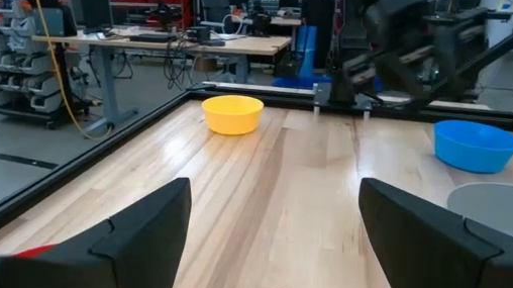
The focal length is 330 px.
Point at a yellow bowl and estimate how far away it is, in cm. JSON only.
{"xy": [239, 118], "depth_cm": 58.9}
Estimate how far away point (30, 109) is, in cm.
286.9
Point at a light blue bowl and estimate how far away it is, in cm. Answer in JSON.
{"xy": [471, 155], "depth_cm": 48.7}
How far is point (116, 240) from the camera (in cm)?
6.5
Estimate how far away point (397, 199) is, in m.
0.086
